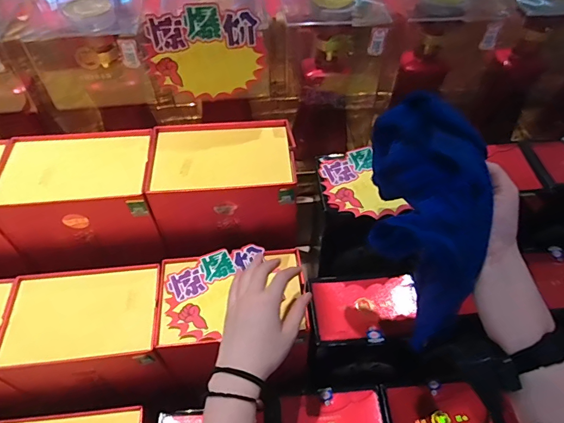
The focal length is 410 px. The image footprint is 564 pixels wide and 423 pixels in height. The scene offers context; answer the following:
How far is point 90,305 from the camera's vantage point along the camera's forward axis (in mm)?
508

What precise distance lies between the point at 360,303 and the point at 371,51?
331 millimetres

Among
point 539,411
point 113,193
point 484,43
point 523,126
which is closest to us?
point 539,411

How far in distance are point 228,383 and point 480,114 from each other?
24.39 inches

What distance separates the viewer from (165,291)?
508 millimetres

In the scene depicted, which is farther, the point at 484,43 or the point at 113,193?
the point at 484,43

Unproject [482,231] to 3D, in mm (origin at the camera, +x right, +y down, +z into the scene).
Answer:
(193, 20, 389)

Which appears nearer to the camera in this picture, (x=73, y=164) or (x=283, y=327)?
(x=283, y=327)

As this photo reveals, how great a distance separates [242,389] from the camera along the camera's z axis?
14.79 inches

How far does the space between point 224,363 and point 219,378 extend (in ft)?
0.049

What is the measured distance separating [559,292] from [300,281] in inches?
14.83

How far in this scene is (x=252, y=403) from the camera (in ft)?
1.228

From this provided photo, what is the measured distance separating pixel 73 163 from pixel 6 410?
0.323 m

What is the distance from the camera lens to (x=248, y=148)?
1.793ft

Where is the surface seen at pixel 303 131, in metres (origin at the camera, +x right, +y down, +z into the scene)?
(0.035, -0.128, 0.670)

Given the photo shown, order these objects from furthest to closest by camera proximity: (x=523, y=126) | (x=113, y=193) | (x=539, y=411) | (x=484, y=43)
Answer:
(x=523, y=126) > (x=484, y=43) > (x=113, y=193) > (x=539, y=411)

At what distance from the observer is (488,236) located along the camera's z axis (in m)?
0.391

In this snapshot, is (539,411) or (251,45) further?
(251,45)

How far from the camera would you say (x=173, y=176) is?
509mm

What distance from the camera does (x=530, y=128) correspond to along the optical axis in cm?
77.0

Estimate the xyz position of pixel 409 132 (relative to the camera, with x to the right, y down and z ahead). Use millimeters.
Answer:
(127, -78, 409)

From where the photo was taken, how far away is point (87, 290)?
1.707 feet

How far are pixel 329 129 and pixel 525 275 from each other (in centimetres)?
37.2
